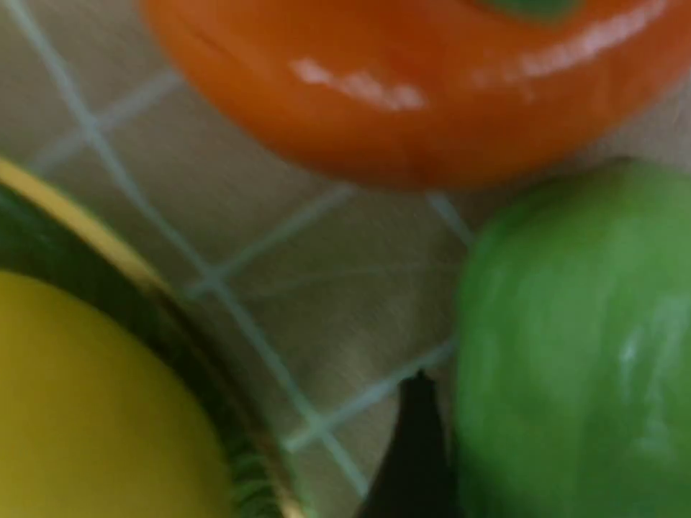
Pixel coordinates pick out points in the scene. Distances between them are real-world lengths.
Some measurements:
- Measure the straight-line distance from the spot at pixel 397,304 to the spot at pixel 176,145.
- Roughly 6.0 cm in a straight line.
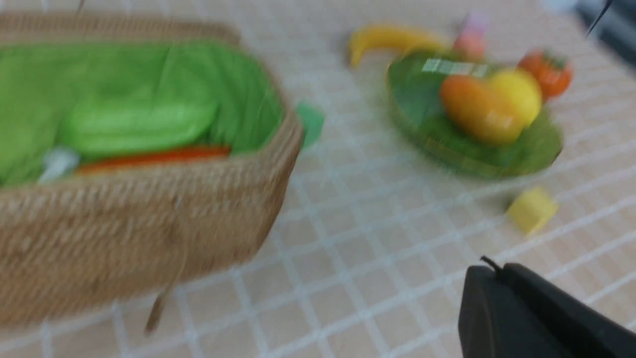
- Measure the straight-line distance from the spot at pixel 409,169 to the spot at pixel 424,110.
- Roughly 11.7 cm in a straight line.
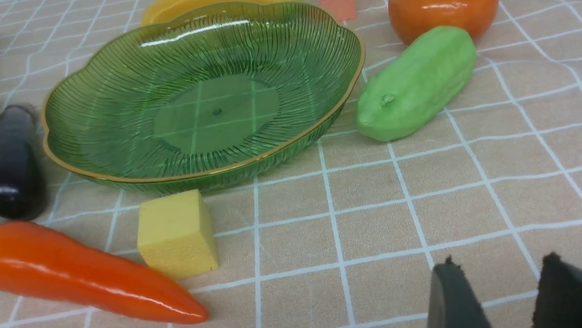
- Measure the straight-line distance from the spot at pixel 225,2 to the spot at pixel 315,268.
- Roughly 30.3 cm in a straight line.
